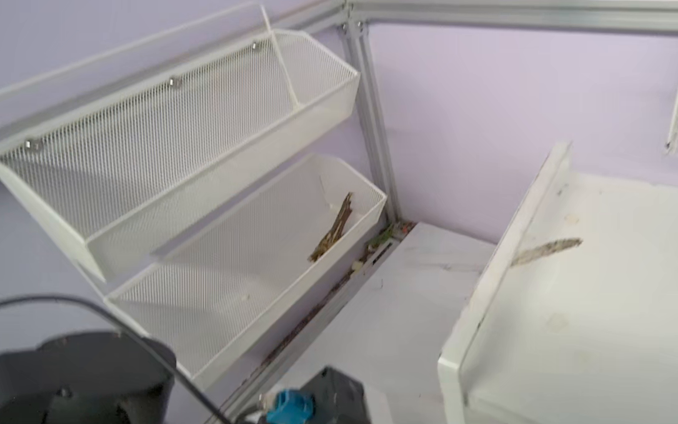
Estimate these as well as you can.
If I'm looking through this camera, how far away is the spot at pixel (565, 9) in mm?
The depth of the spot at pixel (565, 9) is 453 mm.
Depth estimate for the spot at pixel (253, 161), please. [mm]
The camera is separated from the spot at pixel (253, 161) by 468 mm.
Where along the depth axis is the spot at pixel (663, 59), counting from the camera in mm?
The distance from the camera to the spot at pixel (663, 59) is 415 mm.
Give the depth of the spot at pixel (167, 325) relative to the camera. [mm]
From the viewpoint of this photo, the spot at pixel (167, 325) is 568 mm away.
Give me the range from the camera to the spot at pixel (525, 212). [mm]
Along the camera's viewing axis, the spot at pixel (525, 212) is 246 mm out.
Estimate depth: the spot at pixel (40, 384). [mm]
Judging by eye, the spot at pixel (40, 384) is 190 mm from the camera.
